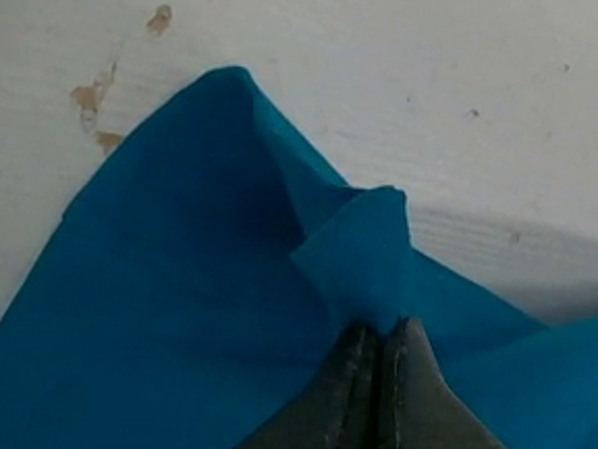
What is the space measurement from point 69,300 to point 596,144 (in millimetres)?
182

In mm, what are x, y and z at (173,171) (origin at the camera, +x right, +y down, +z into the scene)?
(-35, -15, 242)

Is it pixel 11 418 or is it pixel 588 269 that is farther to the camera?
pixel 588 269

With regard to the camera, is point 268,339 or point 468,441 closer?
point 468,441

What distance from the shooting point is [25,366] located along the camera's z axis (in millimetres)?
235

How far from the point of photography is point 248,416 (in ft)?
0.83

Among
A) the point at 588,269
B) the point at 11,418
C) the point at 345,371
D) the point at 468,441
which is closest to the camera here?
the point at 468,441

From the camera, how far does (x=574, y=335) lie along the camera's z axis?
0.27 meters

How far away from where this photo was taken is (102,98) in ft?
0.78

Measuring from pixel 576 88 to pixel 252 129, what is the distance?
0.12 m

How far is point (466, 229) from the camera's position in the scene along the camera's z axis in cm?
26.9

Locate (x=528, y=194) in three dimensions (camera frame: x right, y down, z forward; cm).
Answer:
(8.0, -1.0, 27.4)

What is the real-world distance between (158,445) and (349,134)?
0.355 feet

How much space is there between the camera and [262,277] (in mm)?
251

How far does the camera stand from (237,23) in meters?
0.24

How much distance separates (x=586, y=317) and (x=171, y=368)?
14.5 cm

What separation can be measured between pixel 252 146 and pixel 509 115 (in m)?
0.09

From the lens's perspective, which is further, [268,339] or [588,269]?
[588,269]

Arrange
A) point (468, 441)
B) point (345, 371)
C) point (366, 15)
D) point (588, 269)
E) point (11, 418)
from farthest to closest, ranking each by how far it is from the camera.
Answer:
point (588, 269), point (366, 15), point (11, 418), point (345, 371), point (468, 441)

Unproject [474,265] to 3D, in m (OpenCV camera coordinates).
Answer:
(0.060, 0.014, 0.270)

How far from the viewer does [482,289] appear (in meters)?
0.27

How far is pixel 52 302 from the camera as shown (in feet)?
0.77

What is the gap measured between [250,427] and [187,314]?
3.9 centimetres
